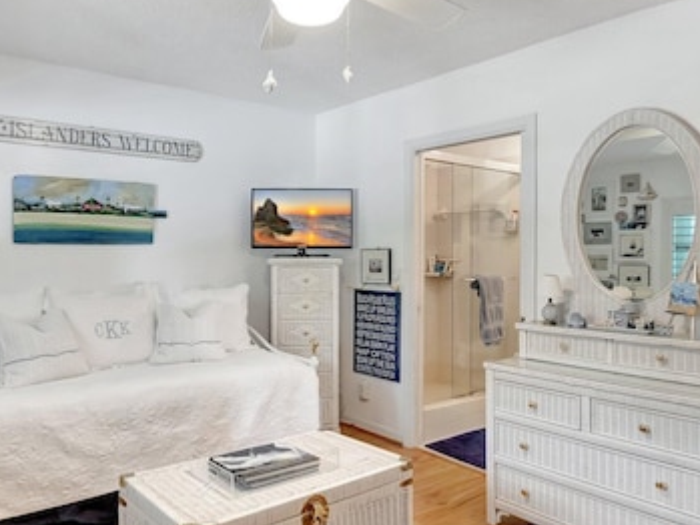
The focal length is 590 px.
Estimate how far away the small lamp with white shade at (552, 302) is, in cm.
285.5
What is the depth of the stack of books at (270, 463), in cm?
194.4
